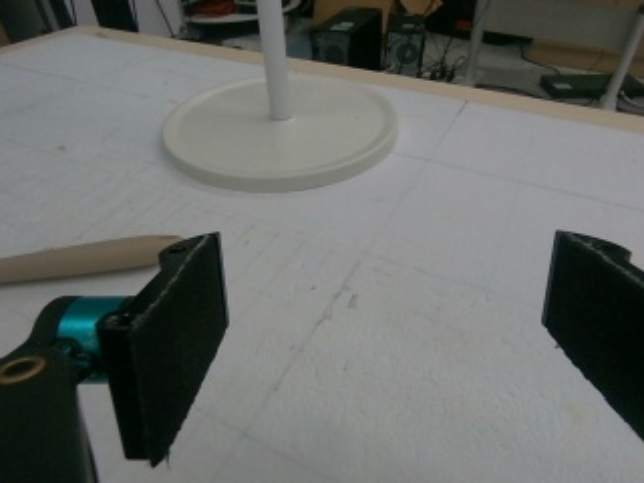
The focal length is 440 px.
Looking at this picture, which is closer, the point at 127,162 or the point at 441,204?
the point at 441,204

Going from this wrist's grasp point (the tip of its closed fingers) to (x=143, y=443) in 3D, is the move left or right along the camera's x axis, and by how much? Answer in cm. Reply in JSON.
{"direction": "left", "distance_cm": 4.1}

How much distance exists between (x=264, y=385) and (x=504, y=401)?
0.359 ft

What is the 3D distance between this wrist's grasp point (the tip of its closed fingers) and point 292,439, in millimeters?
109

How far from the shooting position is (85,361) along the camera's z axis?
0.069 metres

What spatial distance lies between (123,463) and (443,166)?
0.286 m

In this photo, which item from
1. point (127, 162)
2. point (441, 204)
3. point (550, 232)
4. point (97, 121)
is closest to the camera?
point (550, 232)

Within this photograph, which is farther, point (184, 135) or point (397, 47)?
point (397, 47)

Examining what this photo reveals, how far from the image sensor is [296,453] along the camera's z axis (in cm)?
18.0

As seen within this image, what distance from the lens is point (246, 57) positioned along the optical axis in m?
0.562

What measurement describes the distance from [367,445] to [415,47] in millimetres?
1791

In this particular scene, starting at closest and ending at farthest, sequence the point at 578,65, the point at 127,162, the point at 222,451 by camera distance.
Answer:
the point at 222,451 → the point at 127,162 → the point at 578,65

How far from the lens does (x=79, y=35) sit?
656 millimetres

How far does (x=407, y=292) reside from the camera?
24.5 cm

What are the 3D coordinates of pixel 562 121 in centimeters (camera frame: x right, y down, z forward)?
(22.7, -11.3, 40.0)

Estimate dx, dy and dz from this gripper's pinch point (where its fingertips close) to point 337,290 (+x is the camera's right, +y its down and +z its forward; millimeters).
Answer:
(-5, 22, 136)

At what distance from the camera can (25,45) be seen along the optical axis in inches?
24.43

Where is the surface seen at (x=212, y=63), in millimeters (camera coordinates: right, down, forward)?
(-135, -221, 547)

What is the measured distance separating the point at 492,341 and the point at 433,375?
38mm

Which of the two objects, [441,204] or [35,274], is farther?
[441,204]

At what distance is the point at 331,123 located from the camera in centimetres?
38.2

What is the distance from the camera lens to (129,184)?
1.119 feet

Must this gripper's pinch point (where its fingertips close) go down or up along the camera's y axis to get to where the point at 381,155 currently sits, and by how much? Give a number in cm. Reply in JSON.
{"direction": "up", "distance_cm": 7.6}

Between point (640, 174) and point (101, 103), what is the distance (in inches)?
19.83

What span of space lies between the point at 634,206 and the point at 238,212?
27.9cm

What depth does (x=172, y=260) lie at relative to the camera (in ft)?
0.280

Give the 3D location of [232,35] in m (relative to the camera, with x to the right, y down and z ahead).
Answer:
(-0.571, -1.325, 2.821)
